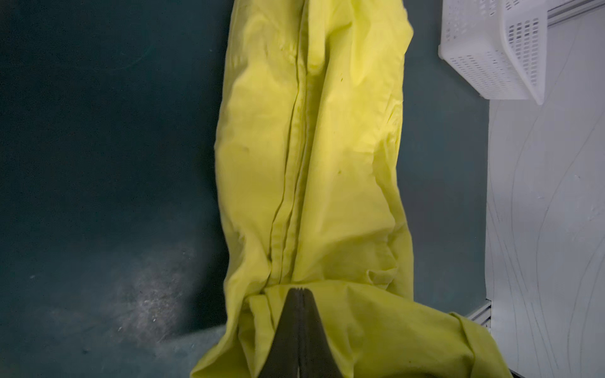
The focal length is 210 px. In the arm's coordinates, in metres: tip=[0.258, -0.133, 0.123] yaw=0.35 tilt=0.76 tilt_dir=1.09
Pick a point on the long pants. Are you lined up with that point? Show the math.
Long pants: pixel (311, 164)
Going straight down, the gripper lands at: (244, 260)
Offset right in the image ≈ 0.059 m
Offset up in the image ≈ 0.068 m
Image right, in the arm's axes = (cos(yaw), sin(yaw)) = (cos(0.35), sin(0.35)) = (0.939, 0.343)
Image up, in the arm's axes = (-sin(yaw), cos(yaw)) = (-0.343, 0.939)
Move = offset right * image right + offset up * image up = 0.059 * (0.939, 0.343) + 0.068 * (-0.343, 0.939) = (0.032, 0.084) m
New position = tip + move = (0.258, -0.133) + (0.032, 0.084) = (0.290, -0.049) m
Distance to move = sqrt(0.032^2 + 0.084^2) = 0.090 m
Lined up (within 0.02 m)? 0.090 >= 0.02, so no
